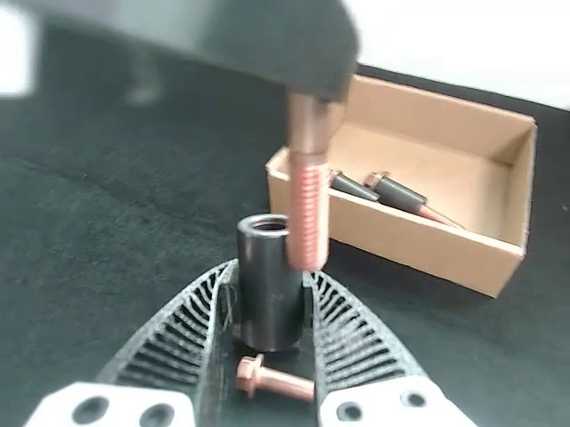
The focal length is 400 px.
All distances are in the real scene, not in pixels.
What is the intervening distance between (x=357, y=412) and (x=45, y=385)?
19.8 cm

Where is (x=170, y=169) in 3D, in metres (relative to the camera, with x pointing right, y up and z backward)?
(-0.095, 0.032, -0.348)

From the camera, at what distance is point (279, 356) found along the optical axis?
0.224 metres

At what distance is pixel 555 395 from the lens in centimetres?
20.8

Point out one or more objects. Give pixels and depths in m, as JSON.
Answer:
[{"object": "black cylindrical sleeve", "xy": [264, 258], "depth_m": 0.116}]

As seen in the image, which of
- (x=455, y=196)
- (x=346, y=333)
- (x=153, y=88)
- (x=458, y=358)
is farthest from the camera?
(x=153, y=88)

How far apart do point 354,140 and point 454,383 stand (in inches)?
8.40

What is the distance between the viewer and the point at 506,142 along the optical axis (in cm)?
32.5

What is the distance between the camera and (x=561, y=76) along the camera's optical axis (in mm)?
390

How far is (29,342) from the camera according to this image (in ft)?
0.743

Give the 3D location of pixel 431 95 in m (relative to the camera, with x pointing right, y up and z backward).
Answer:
(0.122, 0.091, -0.331)

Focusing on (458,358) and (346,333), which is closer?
(346,333)

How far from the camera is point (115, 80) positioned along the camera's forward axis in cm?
47.1

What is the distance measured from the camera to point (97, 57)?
519mm

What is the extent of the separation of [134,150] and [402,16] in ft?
0.985

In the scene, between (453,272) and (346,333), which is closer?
(346,333)

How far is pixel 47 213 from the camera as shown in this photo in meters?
0.307

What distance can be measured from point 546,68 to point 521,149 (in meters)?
0.131
